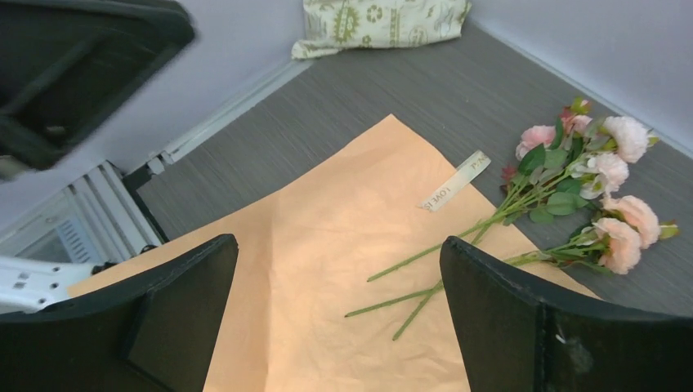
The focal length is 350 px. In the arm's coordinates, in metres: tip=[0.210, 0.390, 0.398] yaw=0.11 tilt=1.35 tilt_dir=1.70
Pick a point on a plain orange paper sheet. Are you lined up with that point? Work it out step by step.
Plain orange paper sheet: at (340, 224)
Where the gripper would land if lowered vertically: (365, 339)
Error right in the picture ≈ -0.033 m
Error up in the picture ≈ 0.168 m
Picture right, in the arm's axes = (cos(yaw), sin(yaw)) = (cos(0.11), sin(0.11)) = (0.994, 0.110)
Picture up, in the arm's axes = (-sin(yaw), cos(yaw)) = (-0.110, 0.994)
Move = error right × picture right + error up × picture up = -0.033 × (0.994, 0.110) + 0.168 × (-0.110, 0.994) = (-0.051, 0.163) m
Goal = tip + move = (0.210, 0.390) + (-0.051, 0.163) = (0.159, 0.553) m
Distance to move = √((-0.051)² + 0.163²) = 0.171 m
Lined up (within 0.02 m)? 0.171 ≥ 0.02, so no
